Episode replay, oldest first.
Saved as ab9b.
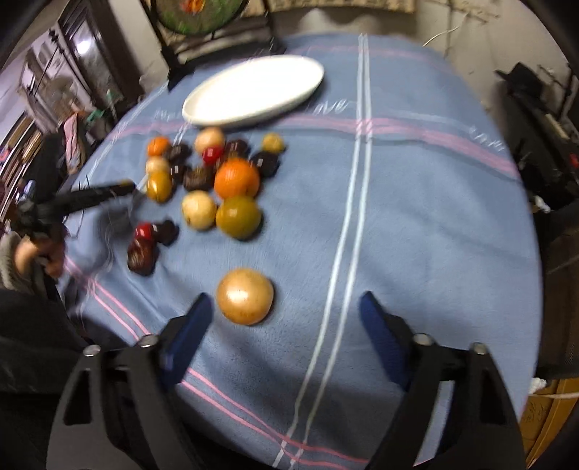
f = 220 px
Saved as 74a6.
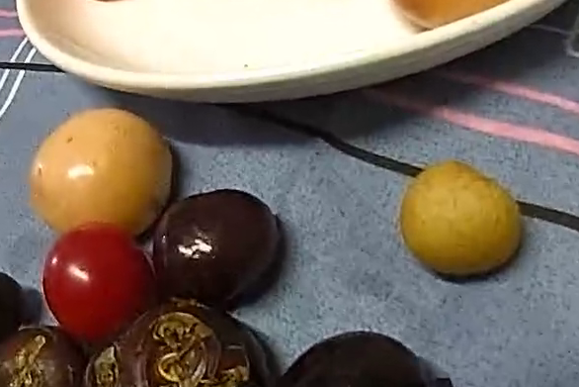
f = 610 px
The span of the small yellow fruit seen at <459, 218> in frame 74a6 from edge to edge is 3.0 cm.
